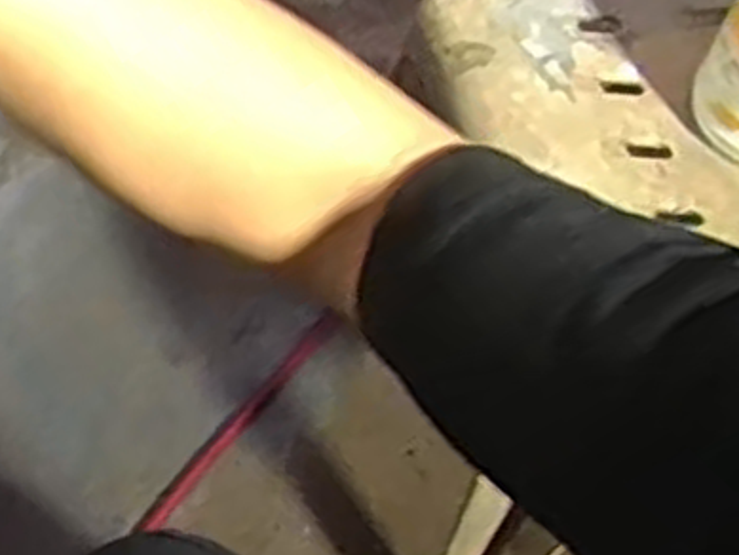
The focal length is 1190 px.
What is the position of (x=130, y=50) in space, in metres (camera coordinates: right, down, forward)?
(-0.071, -0.068, 0.351)

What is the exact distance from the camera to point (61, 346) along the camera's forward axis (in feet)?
3.411

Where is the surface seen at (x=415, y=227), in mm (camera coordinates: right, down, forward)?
(10, -14, 347)

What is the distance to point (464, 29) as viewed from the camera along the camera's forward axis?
81.9 centimetres

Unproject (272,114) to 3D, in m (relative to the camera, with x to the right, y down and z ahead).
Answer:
(-0.030, -0.049, 0.364)

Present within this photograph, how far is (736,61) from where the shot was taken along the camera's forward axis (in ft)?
2.534

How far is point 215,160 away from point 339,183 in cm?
3.7

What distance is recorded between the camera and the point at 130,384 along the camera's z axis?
3.428 ft

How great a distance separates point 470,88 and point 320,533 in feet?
1.398

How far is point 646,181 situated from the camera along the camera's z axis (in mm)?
796

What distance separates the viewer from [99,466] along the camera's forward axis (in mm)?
1039

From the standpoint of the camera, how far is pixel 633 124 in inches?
32.27

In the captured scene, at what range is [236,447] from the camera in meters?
1.052

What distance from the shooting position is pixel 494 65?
2.644 feet

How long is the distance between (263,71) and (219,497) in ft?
2.452

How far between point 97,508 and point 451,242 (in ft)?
2.545
